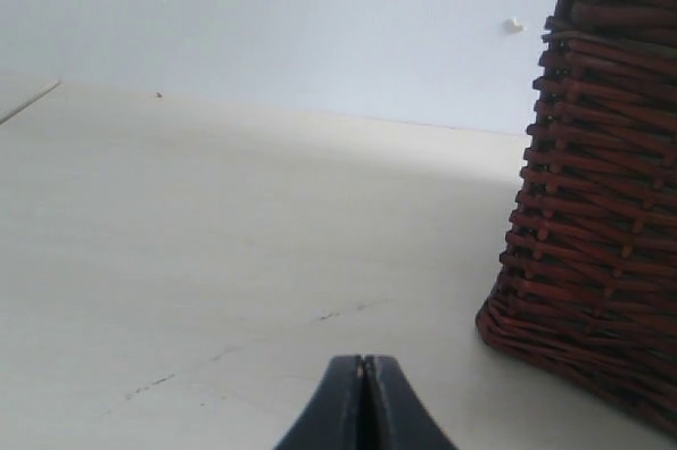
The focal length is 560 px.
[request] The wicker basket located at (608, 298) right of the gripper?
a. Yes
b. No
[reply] a. Yes
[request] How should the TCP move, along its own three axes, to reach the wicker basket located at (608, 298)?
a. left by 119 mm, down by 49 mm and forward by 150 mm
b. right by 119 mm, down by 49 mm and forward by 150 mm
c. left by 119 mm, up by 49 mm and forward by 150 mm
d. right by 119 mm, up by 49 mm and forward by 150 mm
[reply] b. right by 119 mm, down by 49 mm and forward by 150 mm
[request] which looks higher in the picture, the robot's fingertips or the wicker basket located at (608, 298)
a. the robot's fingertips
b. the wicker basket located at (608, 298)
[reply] b. the wicker basket located at (608, 298)
